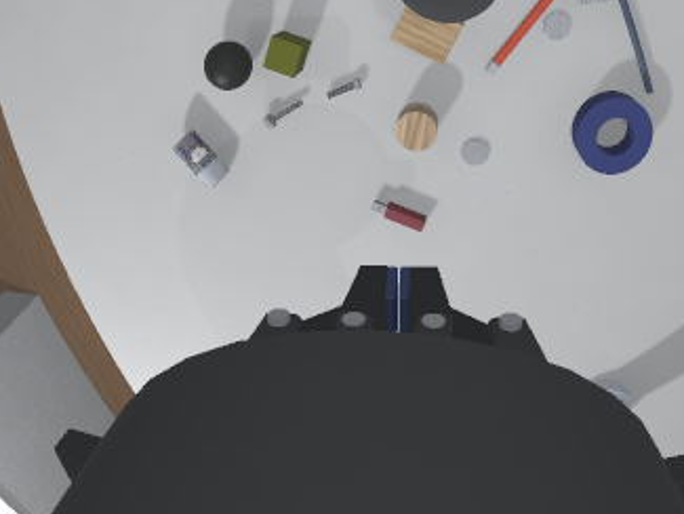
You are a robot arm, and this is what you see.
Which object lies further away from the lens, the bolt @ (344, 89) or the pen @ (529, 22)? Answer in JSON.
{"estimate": "bolt"}

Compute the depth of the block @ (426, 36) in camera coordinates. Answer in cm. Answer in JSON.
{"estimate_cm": 30}

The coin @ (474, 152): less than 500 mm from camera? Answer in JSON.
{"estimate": true}

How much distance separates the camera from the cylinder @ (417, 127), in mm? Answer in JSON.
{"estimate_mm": 363}

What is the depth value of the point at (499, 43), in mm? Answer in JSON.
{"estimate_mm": 334}

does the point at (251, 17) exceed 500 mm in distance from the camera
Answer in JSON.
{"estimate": false}

